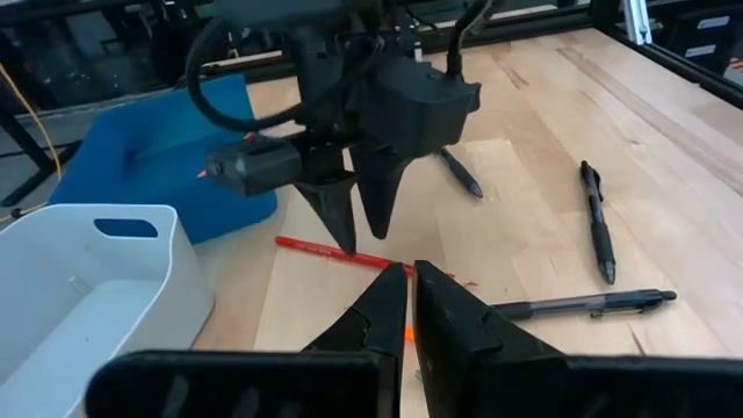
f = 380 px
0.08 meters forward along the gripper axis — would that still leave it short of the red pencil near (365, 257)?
yes
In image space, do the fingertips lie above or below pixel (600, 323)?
The fingertips appear above pixel (600, 323) in the image.
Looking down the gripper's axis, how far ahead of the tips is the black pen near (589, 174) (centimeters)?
Looks like 22.3 centimeters.
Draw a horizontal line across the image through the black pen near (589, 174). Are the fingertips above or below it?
In the image, the fingertips are below the black pen near (589, 174).
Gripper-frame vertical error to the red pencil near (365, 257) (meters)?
The gripper should go 0.081 meters down.
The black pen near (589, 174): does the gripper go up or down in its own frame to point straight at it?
It's down in the gripper's frame.
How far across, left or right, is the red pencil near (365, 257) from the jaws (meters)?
Approximately 0.019 meters left.
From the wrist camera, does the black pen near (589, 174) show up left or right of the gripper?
The black pen near (589, 174)? right.
